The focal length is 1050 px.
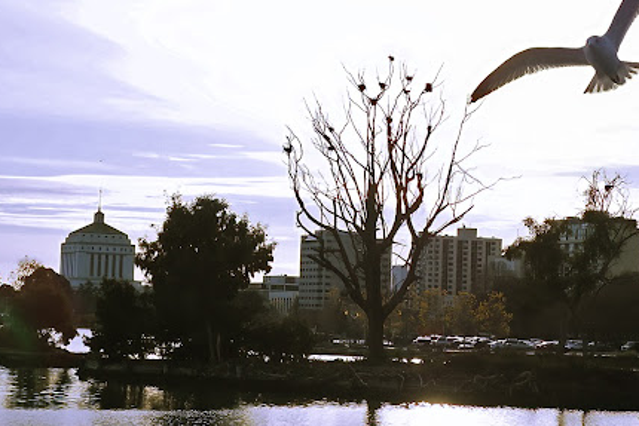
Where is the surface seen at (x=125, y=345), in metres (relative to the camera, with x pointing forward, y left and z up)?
(63.49, 11.83, -8.07)

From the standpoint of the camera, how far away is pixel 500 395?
48055 millimetres

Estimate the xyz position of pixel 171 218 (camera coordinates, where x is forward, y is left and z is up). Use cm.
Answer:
(6081, 860, -35)

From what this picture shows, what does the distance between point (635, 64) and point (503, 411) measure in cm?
2116

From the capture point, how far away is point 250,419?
1381 inches

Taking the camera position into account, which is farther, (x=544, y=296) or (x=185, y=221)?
(x=544, y=296)

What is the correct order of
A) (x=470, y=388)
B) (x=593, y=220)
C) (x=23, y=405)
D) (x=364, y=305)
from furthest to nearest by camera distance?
(x=593, y=220) → (x=364, y=305) → (x=470, y=388) → (x=23, y=405)

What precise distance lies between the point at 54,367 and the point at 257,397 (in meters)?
26.9

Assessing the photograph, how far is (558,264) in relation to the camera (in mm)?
68446

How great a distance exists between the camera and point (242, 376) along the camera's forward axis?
55.4 m

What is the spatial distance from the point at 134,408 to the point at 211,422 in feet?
18.7

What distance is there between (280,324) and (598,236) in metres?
22.4

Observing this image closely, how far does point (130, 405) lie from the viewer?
3966 centimetres

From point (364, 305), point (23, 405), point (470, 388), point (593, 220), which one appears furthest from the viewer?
point (593, 220)

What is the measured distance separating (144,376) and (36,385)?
360 inches

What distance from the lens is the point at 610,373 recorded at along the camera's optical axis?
49.2 metres

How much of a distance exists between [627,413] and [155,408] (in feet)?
62.8

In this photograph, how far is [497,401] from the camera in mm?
45775

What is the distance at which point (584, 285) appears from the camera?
69.2 meters

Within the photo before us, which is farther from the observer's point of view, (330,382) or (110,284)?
(110,284)

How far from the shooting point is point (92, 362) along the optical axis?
6238cm

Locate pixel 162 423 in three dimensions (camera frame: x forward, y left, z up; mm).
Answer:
(32784, 4935, -6650)

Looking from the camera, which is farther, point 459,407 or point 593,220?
point 593,220
